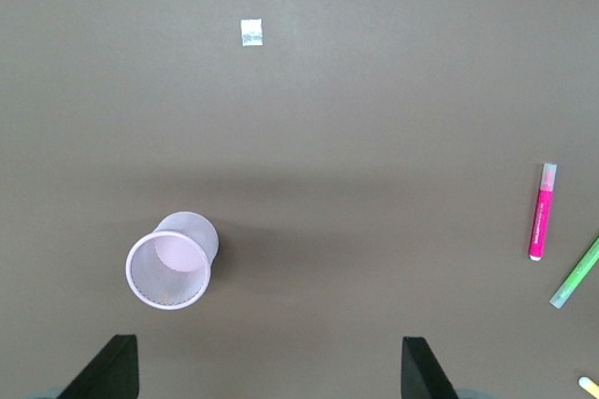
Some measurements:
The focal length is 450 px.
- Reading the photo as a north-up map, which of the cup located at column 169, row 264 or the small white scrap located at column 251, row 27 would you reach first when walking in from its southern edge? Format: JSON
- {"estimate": "the cup"}
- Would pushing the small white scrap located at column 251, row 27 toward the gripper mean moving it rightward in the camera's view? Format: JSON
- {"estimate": "yes"}
